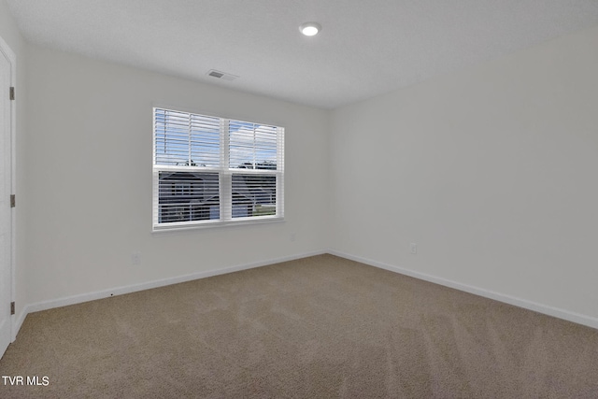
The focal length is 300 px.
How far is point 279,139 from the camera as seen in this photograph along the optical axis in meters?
4.66

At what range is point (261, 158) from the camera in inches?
175

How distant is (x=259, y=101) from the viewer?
4352 mm

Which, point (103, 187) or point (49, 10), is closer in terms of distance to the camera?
point (49, 10)

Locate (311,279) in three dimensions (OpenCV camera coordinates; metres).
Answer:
(0.16, 1.02, 3.83)

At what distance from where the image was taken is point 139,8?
2.26 meters

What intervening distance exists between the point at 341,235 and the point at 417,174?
167 centimetres

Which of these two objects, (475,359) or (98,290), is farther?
(98,290)

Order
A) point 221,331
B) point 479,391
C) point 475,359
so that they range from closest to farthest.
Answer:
point 479,391, point 475,359, point 221,331

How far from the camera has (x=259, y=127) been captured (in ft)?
14.5

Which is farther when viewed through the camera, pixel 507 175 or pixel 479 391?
pixel 507 175

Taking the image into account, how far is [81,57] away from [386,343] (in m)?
3.89

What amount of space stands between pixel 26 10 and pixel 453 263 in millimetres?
4641

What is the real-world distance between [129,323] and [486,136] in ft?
12.9

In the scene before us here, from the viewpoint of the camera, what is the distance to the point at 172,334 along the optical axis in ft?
7.87

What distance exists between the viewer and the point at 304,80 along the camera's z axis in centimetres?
374

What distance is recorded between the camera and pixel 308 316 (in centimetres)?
276

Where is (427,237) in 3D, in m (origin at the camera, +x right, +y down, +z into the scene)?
(1.63, 0.49, 3.80)

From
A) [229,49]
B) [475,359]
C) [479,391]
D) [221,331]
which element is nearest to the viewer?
[479,391]

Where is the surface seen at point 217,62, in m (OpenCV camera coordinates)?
(-0.87, -1.46, 3.19)

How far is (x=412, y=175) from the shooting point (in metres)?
3.97

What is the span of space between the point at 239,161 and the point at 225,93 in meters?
0.91

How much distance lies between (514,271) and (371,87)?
271 cm
